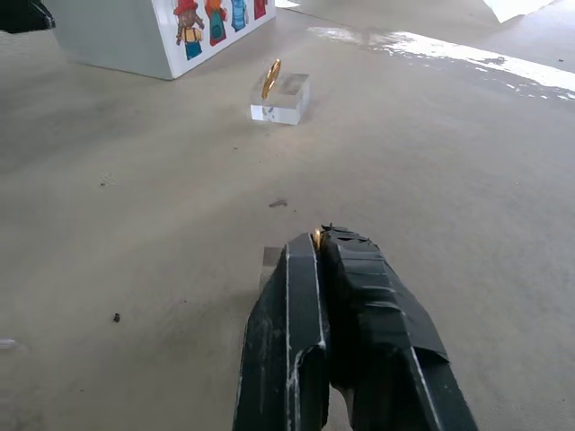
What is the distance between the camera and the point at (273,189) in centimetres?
~16.7 cm
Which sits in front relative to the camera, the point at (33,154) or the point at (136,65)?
the point at (33,154)
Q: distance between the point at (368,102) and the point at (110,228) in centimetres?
~16.6 cm
